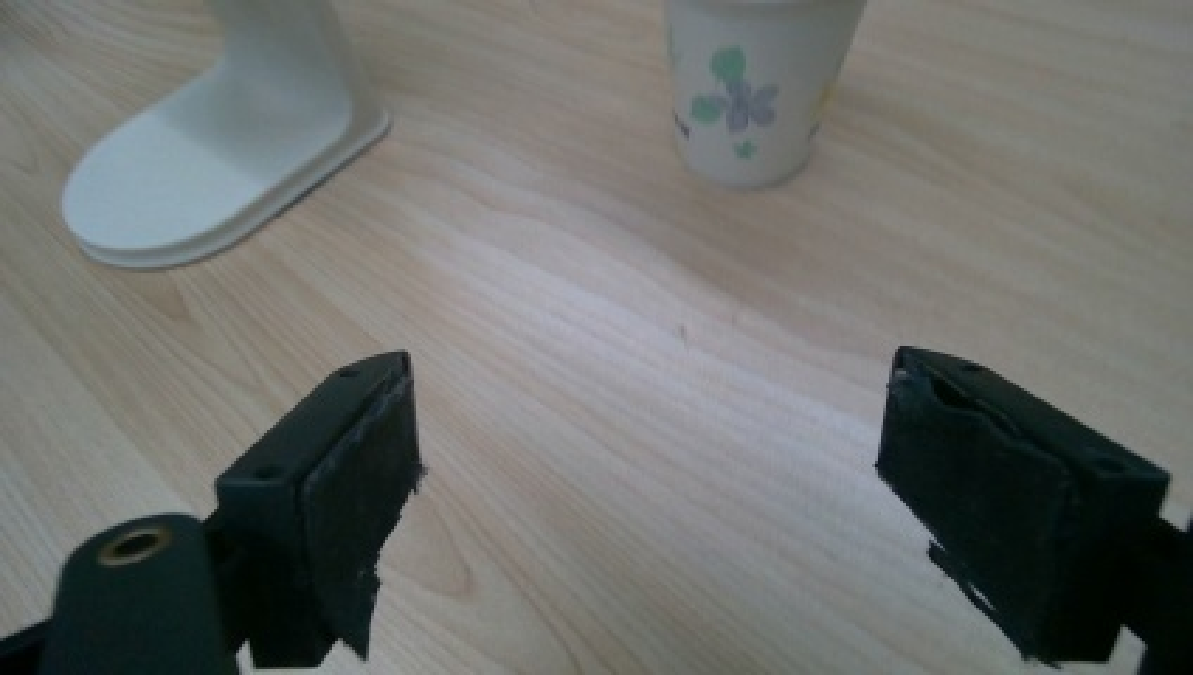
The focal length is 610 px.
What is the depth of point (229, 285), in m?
0.23
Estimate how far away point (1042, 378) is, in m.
0.18
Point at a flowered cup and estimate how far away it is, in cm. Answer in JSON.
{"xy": [755, 49], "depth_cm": 18.3}
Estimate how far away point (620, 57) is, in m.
0.29
